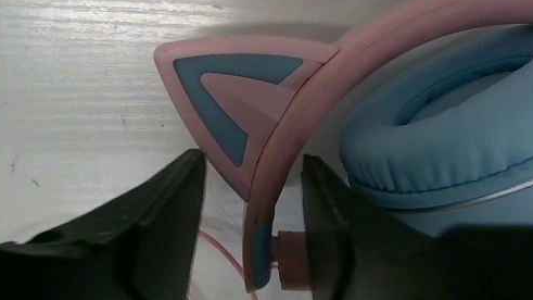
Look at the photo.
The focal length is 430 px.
Q1. To withdraw sideways from the headphones at (493,132), should the gripper move to the left or to the right?
A1. left

Q2. is the cat ear at (232,86) close enough for the fingertips if they can only reach 0.02 meters? Reply YES or NO.
A2. NO.

Q3. From the gripper's fingertips, is the ear cup at (500,110) at most 0.2 meters away in a straight line? Reply YES or NO.
A3. YES.

Q4. Relative to the photo, should the cat ear at (232,86) be pushed down or up so it arrives at the headphones at (493,132)?
A4. down

